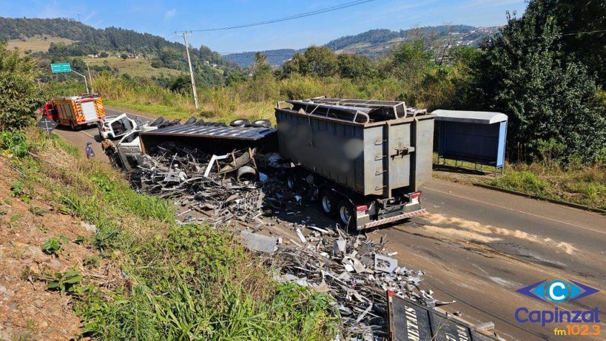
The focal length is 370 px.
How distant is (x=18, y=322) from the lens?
4188mm

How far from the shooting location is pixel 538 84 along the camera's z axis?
14.3 m

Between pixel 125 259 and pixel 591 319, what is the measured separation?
24.8ft

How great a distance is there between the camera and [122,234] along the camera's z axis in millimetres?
6473

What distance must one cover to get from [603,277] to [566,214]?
347cm

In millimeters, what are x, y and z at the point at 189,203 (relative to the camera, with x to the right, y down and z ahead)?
(-3563, 1051, 11477)

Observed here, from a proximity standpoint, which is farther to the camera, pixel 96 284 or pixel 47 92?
pixel 47 92

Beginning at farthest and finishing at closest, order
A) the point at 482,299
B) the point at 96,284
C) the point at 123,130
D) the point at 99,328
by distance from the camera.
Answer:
the point at 123,130, the point at 482,299, the point at 96,284, the point at 99,328

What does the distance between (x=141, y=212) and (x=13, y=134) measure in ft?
17.6

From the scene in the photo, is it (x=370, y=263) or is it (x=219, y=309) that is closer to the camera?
(x=219, y=309)

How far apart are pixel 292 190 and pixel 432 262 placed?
5183 millimetres

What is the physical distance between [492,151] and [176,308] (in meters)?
12.6

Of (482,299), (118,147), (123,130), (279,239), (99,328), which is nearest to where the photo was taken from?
(99,328)

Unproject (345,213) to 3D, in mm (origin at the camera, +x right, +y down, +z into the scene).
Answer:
(1091, 1107, 9414)

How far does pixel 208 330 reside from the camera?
14.1 feet

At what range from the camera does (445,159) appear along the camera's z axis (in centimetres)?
1590

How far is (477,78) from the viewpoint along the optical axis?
17172 millimetres

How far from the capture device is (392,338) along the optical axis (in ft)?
15.9

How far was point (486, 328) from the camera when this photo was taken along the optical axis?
5656 millimetres

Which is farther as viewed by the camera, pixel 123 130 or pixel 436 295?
pixel 123 130

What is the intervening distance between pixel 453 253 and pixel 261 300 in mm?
5097

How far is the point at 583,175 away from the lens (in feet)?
39.5

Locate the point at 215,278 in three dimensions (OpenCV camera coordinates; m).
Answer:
(-1.28, 1.57, 5.30)
